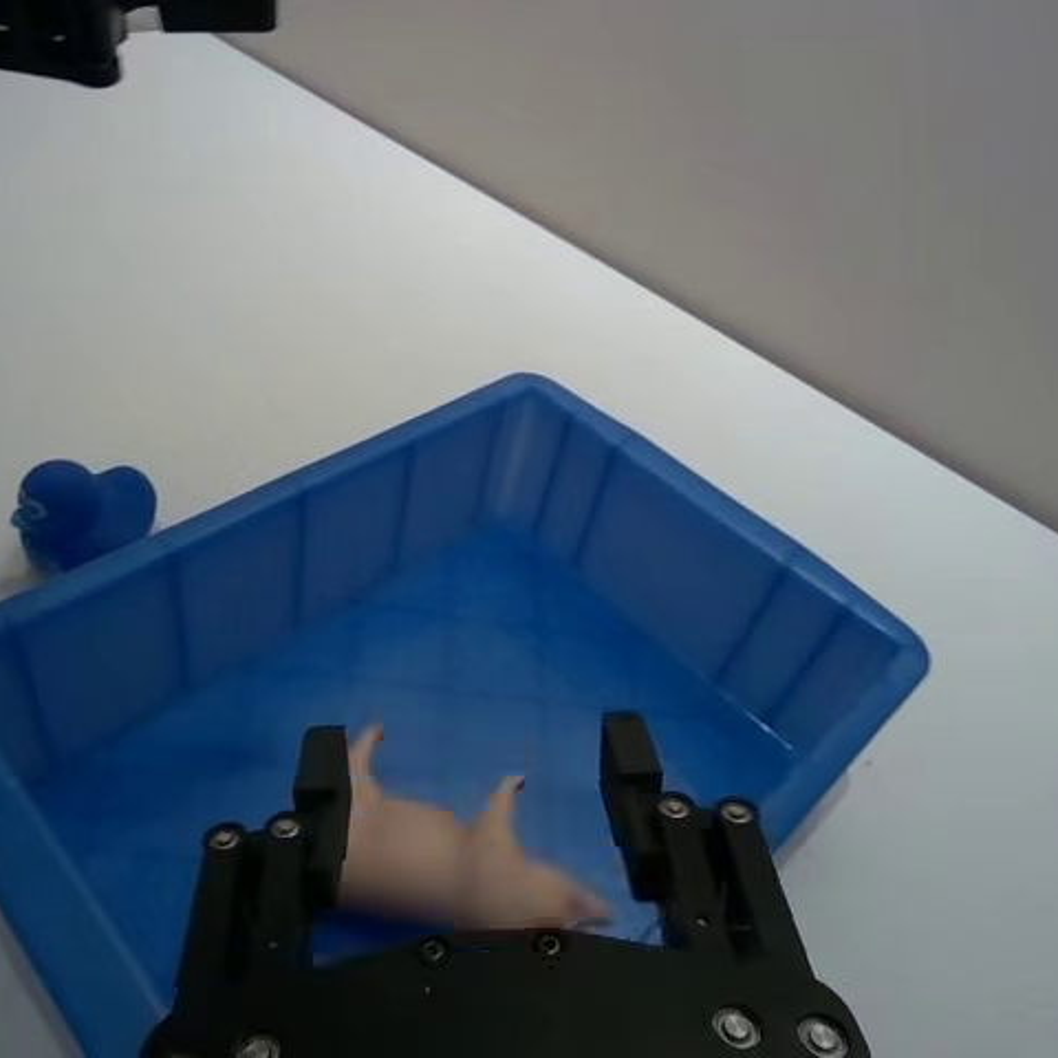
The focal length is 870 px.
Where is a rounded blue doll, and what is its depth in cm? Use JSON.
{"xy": [80, 508], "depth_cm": 31.0}
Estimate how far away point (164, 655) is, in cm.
27.4
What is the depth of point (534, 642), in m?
0.335
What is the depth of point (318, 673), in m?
0.308
